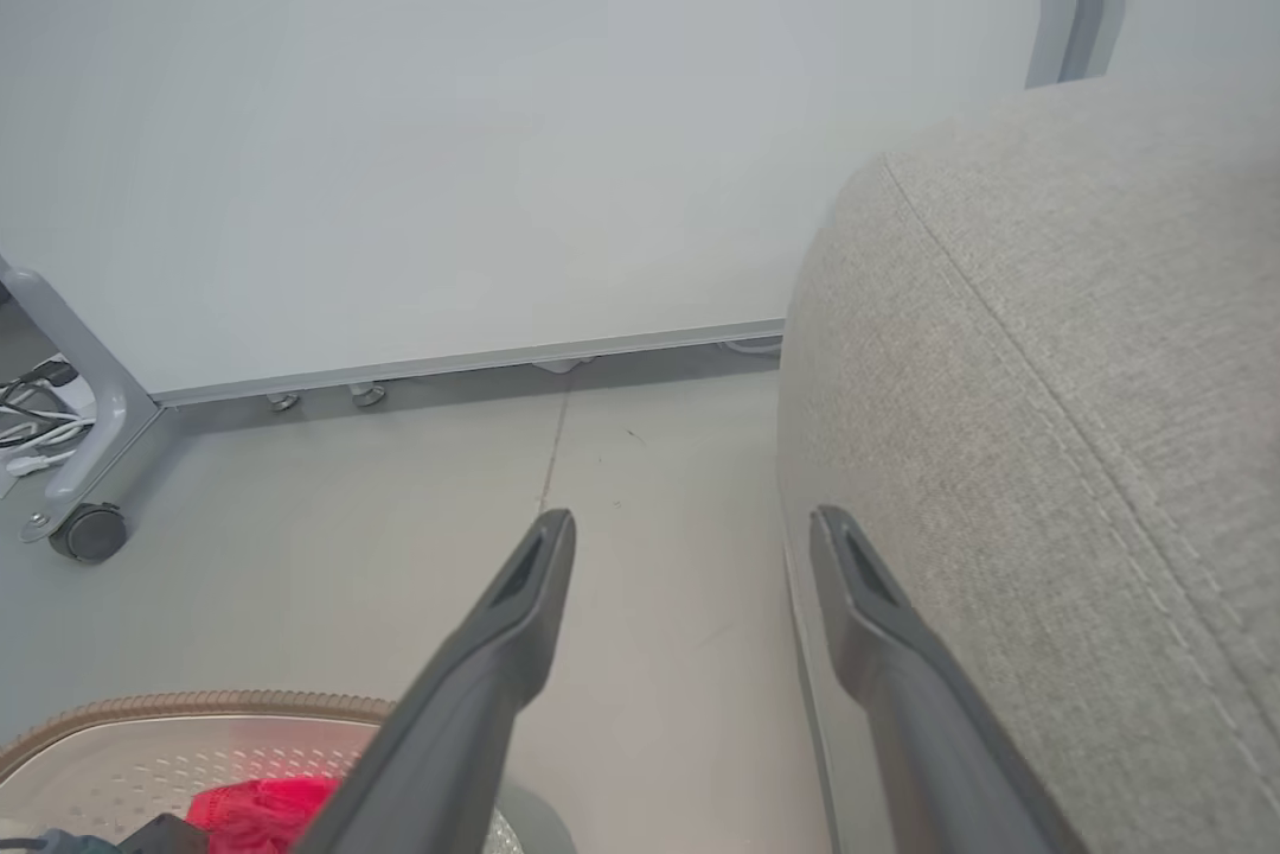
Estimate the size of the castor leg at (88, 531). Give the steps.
Actual size ≈ 5.8 cm
Opposite edges: (70, 513), (112, 556)
Apparent size = √((112 − 70)² + (556 − 513)²) = 60 px
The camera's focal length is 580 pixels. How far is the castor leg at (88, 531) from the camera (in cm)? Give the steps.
Depth = focal length × actual size / apparent size = 580 × 5.8 / 60 = 56.1 cm
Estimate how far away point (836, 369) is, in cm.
23.0
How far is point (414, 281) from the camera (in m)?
0.580
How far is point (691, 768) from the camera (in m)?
0.404
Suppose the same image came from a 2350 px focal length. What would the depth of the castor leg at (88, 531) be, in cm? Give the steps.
Depth = focal length × actual size / apparent size = 2350 × 5.8 / 60 = 227.2 cm
